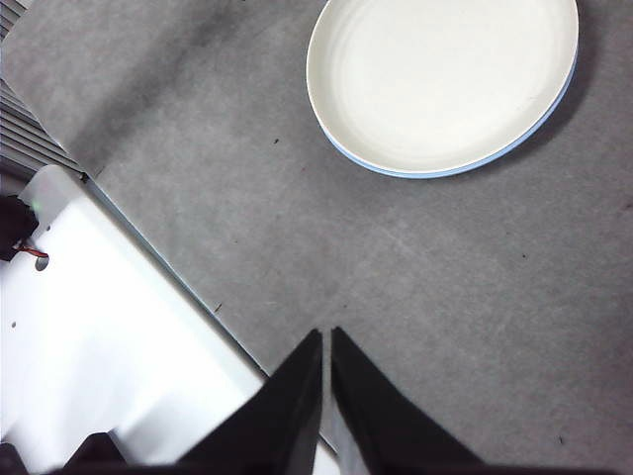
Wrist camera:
Q: Range to the point at x=176, y=402? (in mm)
A: 363 mm.
Q: Distance of the point at x=176, y=402 relative to the point at x=609, y=61? (in mm)
A: 418 mm.
Q: At what distance from the camera does the point at x=595, y=418 appear? (in mm)
A: 265 mm.
Q: Depth comparison between the point at x=609, y=61 and the point at x=284, y=169: which is farther?
A: The point at x=284, y=169.
Q: How far off is the point at x=155, y=335 from whoever took this picture? (in mm)
A: 388 mm.
Q: depth from camera for the point at x=438, y=385
(in mm)
A: 300 mm.
